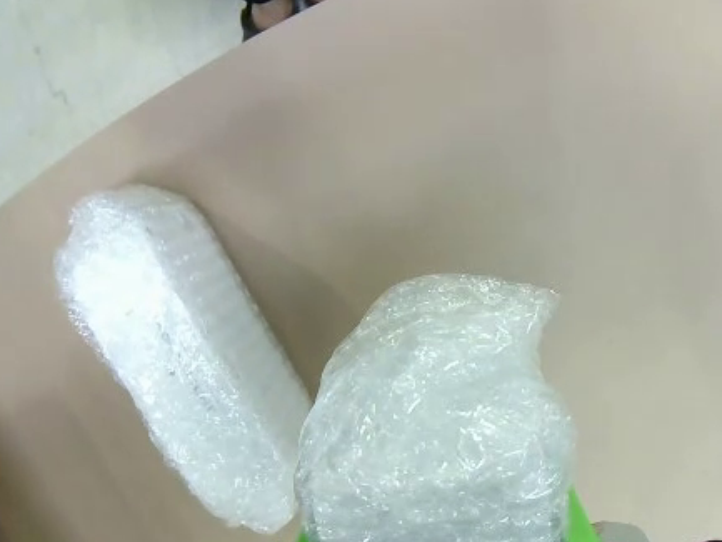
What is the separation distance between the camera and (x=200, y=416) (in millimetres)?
249

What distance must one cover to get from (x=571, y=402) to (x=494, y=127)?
6.02 inches

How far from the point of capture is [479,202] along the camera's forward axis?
298 mm

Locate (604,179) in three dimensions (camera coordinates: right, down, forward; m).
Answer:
(0.123, -0.049, 0.289)

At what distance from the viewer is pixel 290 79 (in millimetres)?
298

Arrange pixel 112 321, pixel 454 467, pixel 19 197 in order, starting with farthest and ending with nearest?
pixel 19 197, pixel 112 321, pixel 454 467

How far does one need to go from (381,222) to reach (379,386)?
200 mm

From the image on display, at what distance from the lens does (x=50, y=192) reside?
324 millimetres

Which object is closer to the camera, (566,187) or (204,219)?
(566,187)

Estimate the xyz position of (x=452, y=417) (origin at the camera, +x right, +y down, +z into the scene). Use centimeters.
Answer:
(1.6, 2.6, 10.5)

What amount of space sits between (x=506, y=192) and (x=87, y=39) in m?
1.238

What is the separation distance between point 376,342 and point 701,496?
30.5 cm

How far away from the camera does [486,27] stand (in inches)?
11.16

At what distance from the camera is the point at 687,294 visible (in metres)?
0.293

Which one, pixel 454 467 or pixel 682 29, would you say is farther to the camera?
pixel 682 29

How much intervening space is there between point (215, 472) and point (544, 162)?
8.52 inches

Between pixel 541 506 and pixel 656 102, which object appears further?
pixel 656 102

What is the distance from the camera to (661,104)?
11.00 inches

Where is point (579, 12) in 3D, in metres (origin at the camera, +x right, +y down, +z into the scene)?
(0.108, -0.135, 0.277)

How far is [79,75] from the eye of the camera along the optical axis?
3.988ft

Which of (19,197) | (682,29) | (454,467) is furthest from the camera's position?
(19,197)

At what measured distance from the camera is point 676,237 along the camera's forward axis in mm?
289

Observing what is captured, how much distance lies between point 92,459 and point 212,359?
173 mm
